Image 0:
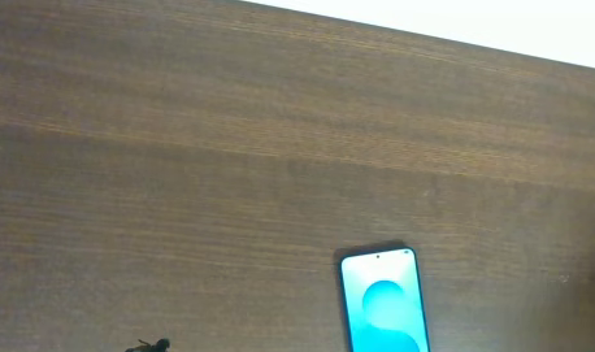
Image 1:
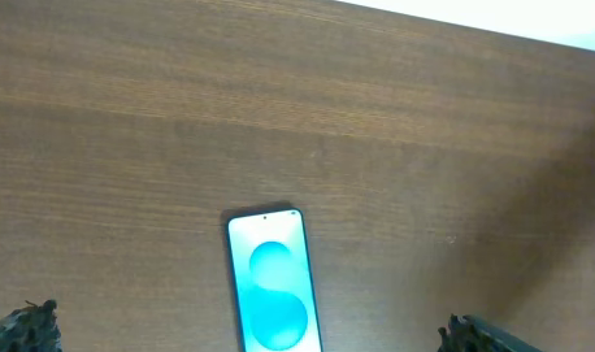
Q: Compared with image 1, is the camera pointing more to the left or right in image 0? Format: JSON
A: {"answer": "left"}
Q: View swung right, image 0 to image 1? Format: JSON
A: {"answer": "yes"}
